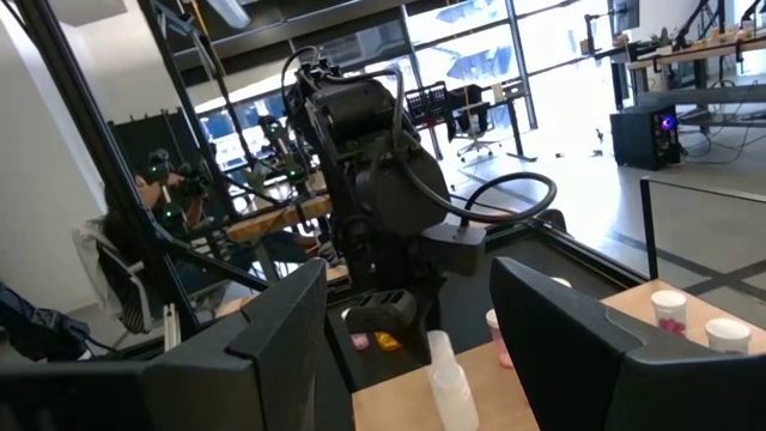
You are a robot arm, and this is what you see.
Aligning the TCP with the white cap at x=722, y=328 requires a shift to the right.
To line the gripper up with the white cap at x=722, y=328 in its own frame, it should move 258 mm right and 135 mm down.
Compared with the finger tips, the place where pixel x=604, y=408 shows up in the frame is lower.
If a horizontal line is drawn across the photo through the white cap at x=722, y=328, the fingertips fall above it.
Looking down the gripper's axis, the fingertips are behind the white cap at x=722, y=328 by 160 mm.
